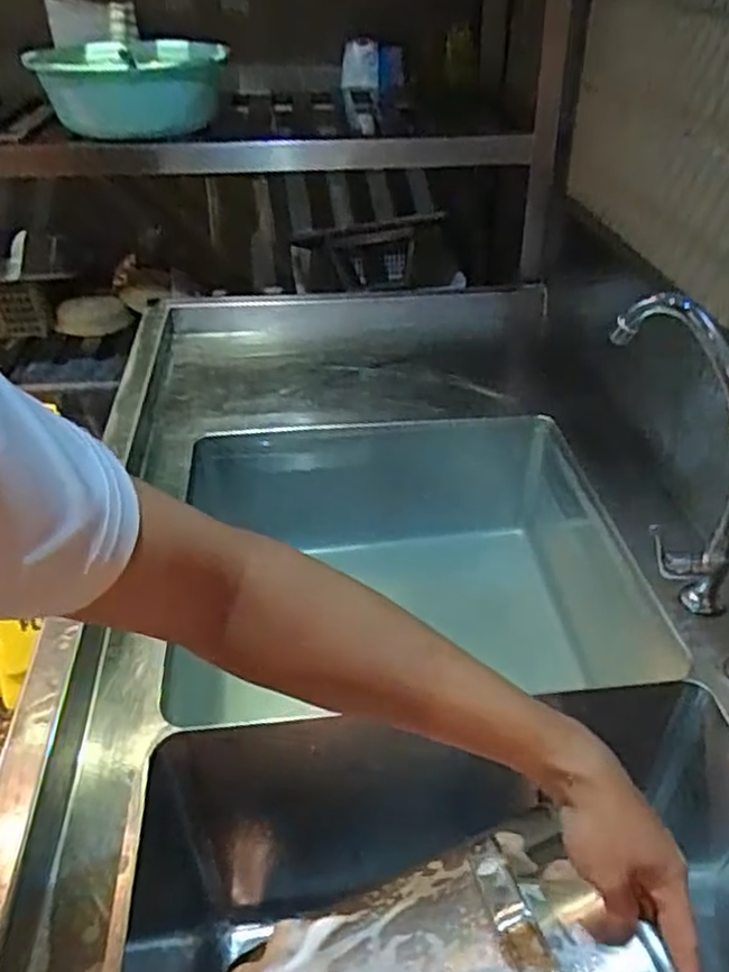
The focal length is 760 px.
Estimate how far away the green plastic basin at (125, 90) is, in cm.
131.2
